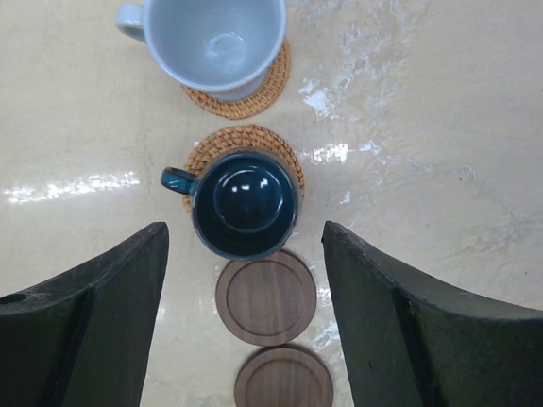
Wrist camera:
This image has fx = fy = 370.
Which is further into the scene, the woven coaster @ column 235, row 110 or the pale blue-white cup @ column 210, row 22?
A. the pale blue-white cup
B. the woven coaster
B. the woven coaster
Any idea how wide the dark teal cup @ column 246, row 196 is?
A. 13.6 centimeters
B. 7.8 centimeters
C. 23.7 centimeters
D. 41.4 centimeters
B. 7.8 centimeters
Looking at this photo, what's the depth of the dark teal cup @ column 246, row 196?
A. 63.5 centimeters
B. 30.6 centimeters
B. 30.6 centimeters
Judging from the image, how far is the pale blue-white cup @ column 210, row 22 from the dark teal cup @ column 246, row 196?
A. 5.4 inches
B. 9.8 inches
A. 5.4 inches
